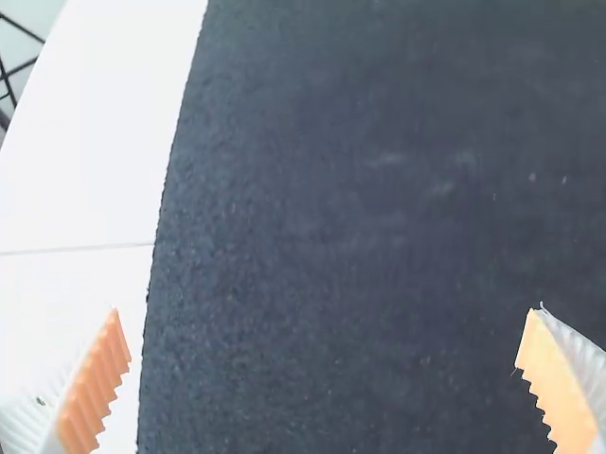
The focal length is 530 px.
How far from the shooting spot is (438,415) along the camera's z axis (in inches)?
11.98

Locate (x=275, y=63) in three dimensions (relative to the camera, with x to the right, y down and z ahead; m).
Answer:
(-0.047, -0.156, 0.449)

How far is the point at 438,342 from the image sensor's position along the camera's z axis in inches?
12.76

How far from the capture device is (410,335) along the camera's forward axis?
12.96 inches

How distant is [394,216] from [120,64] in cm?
36.0

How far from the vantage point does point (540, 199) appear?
35.4cm

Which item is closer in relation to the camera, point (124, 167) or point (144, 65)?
point (124, 167)

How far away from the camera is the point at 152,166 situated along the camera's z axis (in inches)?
17.29

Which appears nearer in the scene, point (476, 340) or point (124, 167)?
point (476, 340)

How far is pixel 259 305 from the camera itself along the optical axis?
13.92 inches

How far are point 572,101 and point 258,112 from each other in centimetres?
27.0

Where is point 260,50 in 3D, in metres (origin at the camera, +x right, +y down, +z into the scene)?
(-0.062, -0.174, 0.460)

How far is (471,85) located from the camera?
0.405m

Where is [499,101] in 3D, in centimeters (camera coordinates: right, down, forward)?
(14.1, -11.0, 39.4)

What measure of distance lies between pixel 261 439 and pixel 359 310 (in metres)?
0.108

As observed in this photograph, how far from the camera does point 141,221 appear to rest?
0.418m

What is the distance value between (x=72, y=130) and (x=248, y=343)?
319 millimetres

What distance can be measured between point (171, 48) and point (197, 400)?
0.363m

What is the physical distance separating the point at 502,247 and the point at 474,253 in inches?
0.81

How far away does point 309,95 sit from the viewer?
1.396 feet

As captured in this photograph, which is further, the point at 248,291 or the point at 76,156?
the point at 76,156

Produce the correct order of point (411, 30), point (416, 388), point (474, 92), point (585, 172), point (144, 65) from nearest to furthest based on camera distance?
point (416, 388) < point (585, 172) < point (474, 92) < point (411, 30) < point (144, 65)

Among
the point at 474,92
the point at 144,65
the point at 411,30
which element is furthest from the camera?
the point at 144,65
